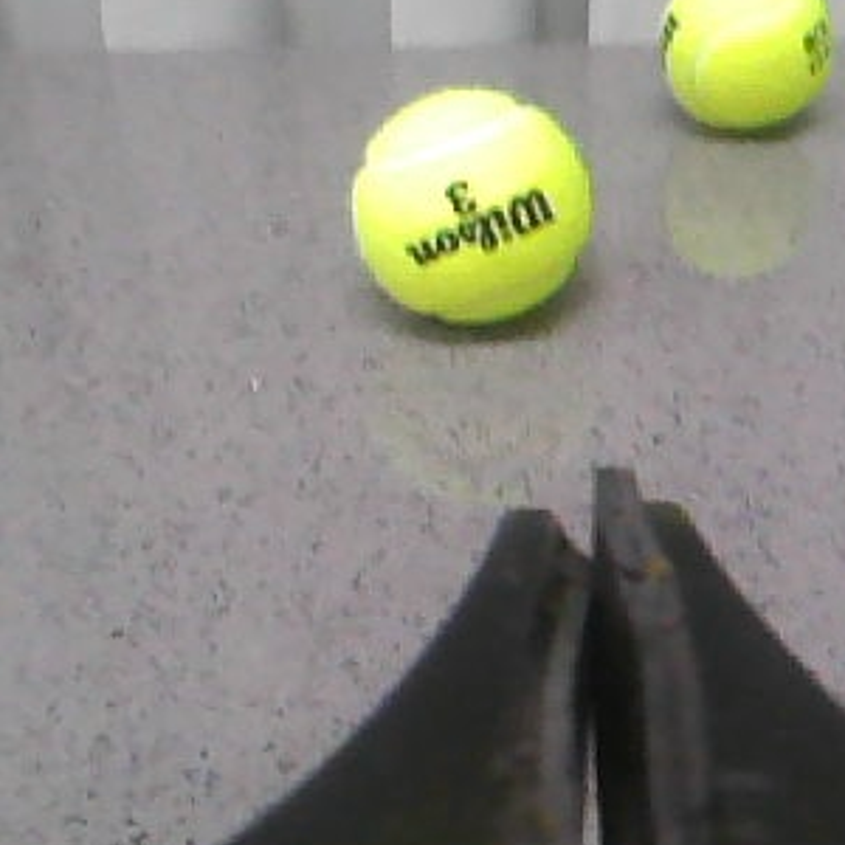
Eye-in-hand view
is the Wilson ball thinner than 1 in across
no
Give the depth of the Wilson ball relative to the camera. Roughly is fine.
Around 15 in.
